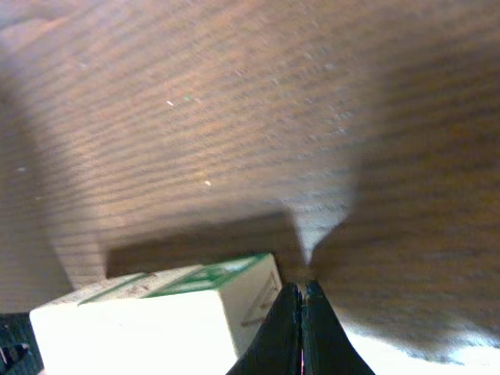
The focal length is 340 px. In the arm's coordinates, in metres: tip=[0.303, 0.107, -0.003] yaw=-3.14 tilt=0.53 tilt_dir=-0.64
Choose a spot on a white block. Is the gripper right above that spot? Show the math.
White block: at (169, 321)
Where the gripper would land: (307, 297)
Error right in the image ≈ -0.028 m
Error up in the image ≈ -0.001 m
Image right, in the arm's axes = (cos(yaw), sin(yaw)) = (cos(-3.14), sin(-3.14)) = (-1.000, -0.002)
Image up, in the arm's axes = (-sin(yaw), cos(yaw)) = (0.002, -1.000)
Move = error right · image right + error up · image up = -0.028 · (-1.000, -0.002) + (-0.001) · (0.002, -1.000) = (0.028, 0.001) m
Goal = tip + move = (0.303, 0.107) + (0.028, 0.001) = (0.331, 0.108) m
Distance to move = √(0.028² + 0.001²) = 0.028 m
Lined up (within 0.02 m)? 0.028 ≥ 0.02, so no
